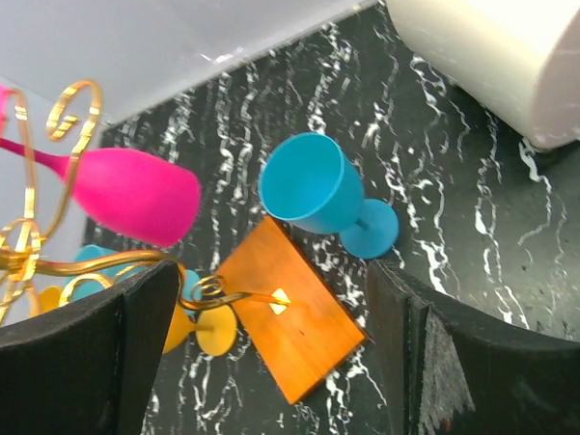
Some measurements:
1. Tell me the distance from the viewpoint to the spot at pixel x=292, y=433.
About 0.436 meters.
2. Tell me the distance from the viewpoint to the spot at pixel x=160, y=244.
About 0.370 meters.
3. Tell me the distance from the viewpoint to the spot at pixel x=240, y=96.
About 0.660 meters.
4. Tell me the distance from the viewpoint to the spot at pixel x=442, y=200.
About 0.424 meters.
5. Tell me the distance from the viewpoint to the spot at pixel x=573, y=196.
About 0.357 meters.
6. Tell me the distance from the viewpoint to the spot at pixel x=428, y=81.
About 0.476 meters.
